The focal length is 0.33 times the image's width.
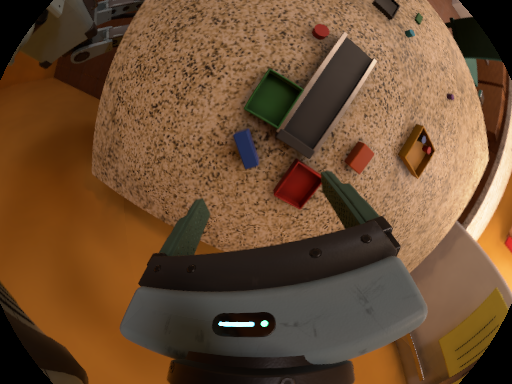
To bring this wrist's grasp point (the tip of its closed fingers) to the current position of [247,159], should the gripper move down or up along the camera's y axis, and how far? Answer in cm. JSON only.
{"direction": "up", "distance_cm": 6.2}

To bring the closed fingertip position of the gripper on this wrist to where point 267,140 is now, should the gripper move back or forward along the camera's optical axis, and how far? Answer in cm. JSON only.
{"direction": "forward", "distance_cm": 17.1}

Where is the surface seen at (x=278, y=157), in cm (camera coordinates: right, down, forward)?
(4.6, -7.1, 34.0)

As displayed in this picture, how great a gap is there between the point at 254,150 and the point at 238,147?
30mm

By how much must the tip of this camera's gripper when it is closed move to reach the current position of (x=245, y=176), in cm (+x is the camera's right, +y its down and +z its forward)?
(-2.8, -3.6, 21.0)

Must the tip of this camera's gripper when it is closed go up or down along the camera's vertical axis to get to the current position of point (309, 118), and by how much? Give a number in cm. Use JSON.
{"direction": "up", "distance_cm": 14.1}

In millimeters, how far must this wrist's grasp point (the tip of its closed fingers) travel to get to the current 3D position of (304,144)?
191

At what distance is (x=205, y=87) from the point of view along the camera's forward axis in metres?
0.274

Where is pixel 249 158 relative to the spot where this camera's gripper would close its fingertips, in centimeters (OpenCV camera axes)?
(-1.7, -6.3, 14.9)

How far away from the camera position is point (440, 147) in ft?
0.937

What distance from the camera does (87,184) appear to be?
0.405m

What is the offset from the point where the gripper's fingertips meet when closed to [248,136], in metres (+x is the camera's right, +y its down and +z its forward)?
(-0.019, -0.099, 0.131)

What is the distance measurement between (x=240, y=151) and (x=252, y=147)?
0.90 inches

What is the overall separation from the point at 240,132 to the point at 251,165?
0.211 ft

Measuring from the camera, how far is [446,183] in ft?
1.114

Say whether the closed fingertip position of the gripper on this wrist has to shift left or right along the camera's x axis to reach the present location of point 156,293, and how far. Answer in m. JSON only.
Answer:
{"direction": "left", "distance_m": 0.046}

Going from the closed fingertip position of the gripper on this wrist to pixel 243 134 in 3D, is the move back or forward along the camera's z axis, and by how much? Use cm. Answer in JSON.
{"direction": "forward", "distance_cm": 12.9}

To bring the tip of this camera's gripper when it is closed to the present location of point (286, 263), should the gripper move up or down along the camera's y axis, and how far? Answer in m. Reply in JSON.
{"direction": "down", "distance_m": 0.023}

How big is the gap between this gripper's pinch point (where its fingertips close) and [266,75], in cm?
22.4

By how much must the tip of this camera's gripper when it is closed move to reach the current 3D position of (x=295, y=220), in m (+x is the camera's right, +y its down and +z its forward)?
(0.095, 0.070, 0.262)
